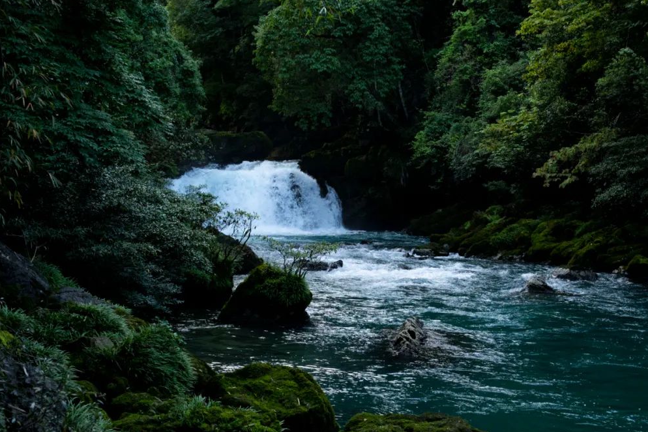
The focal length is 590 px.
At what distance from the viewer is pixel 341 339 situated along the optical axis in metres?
11.7

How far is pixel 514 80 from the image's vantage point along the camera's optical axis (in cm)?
2790

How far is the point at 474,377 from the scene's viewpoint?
9476 millimetres

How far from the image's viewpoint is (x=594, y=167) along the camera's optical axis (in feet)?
65.5

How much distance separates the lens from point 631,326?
1273cm

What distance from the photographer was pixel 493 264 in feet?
71.3

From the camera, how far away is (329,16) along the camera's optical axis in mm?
3899

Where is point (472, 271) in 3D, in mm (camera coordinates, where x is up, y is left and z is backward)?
(-1906, -5101, -20158)

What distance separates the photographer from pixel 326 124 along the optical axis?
37.0 meters

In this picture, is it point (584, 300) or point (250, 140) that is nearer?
point (584, 300)

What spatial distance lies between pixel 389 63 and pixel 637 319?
25.1m

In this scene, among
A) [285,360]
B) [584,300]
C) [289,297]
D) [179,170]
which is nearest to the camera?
[285,360]

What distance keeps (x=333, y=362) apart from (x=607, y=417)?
4350mm

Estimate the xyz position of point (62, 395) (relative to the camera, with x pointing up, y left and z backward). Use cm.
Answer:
(-124, 180, -405)

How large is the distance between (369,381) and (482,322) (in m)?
4.90

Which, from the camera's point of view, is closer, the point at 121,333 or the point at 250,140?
the point at 121,333

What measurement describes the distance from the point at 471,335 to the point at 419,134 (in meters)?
21.3

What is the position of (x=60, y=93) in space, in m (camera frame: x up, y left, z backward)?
(1.98, 4.24, -9.52)

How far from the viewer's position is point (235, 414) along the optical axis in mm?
4956

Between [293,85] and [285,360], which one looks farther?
[293,85]

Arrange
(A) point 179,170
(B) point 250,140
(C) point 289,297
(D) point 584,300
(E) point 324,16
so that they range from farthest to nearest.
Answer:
(B) point 250,140 → (A) point 179,170 → (D) point 584,300 → (C) point 289,297 → (E) point 324,16

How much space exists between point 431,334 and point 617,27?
14571 millimetres

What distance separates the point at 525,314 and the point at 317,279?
689 centimetres
